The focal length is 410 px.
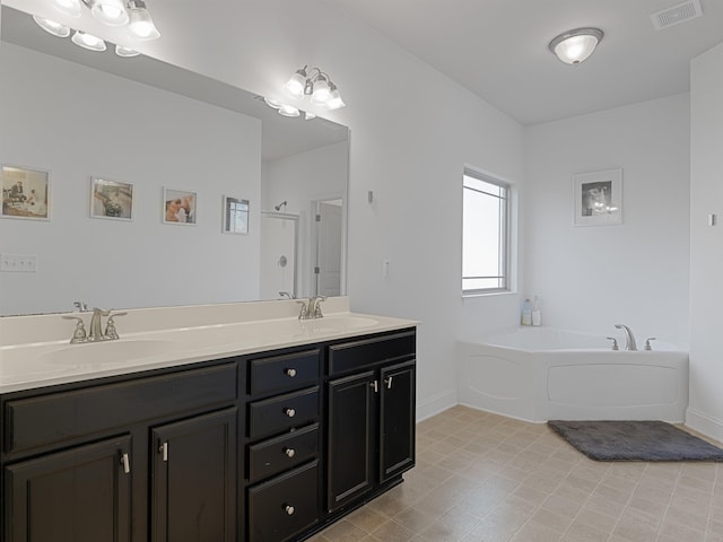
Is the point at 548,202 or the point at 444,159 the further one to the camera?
the point at 548,202

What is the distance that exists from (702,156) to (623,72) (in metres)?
0.90

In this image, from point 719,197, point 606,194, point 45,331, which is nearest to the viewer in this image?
point 45,331

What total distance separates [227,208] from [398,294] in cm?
140

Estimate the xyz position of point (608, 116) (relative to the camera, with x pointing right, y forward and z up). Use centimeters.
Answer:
(245, 411, 153)

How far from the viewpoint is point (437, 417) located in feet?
10.8

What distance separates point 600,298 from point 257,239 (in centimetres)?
362

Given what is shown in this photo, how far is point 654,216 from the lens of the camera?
388 cm

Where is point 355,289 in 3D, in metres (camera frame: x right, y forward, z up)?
(-0.04, 2.68, -0.12)

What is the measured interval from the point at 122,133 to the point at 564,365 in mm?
3178

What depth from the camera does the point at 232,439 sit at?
4.81 feet

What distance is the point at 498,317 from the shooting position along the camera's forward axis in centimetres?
418

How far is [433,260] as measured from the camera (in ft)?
10.9

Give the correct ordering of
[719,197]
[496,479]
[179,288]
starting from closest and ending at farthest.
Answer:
[179,288] < [496,479] < [719,197]

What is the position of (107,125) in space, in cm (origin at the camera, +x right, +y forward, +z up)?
(-101, 166, 58)

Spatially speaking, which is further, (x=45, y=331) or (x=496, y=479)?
(x=496, y=479)

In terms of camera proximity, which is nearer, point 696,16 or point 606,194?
point 696,16

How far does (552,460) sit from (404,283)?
4.79ft

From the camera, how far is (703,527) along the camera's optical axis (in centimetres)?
188

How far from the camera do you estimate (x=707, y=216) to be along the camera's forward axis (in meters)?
2.98

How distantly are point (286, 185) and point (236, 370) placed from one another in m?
1.17

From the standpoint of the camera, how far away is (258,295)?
2.18 meters

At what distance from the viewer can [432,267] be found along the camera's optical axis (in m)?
3.32
